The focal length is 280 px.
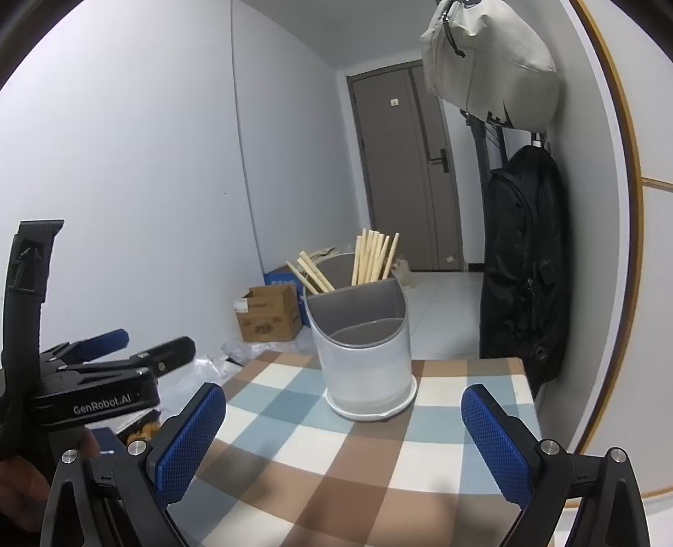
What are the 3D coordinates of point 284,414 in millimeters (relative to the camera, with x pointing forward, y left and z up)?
(329, 68, -179)

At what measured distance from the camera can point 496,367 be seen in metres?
0.339

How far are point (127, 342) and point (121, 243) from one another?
89.2 centimetres

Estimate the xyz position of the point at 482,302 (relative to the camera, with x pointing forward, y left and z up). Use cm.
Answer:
(47.2, -26.9, -4.8)

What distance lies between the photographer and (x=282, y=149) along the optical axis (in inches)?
66.97

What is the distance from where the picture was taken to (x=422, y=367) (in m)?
0.384

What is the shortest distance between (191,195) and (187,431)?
1.281 meters

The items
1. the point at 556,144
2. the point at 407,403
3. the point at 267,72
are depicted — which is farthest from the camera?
the point at 267,72

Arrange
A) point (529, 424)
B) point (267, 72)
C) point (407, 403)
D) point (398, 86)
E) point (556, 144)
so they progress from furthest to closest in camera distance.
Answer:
1. point (398, 86)
2. point (267, 72)
3. point (556, 144)
4. point (407, 403)
5. point (529, 424)

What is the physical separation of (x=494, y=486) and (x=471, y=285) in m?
2.023

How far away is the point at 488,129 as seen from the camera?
1051mm

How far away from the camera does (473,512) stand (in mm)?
145

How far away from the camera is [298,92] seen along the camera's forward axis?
6.045 ft

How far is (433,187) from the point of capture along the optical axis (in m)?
2.342

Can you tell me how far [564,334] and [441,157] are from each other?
2.245 meters

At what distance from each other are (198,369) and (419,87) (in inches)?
105.88

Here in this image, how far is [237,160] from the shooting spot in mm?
1368

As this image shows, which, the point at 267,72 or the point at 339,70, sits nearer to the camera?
the point at 267,72

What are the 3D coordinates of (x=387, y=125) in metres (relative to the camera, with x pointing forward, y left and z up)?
(2.373, -0.461, 1.402)

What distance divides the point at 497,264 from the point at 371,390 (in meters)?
0.292

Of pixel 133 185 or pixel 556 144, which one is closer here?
pixel 556 144

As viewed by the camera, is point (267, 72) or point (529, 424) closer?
point (529, 424)

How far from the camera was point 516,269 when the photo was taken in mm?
375
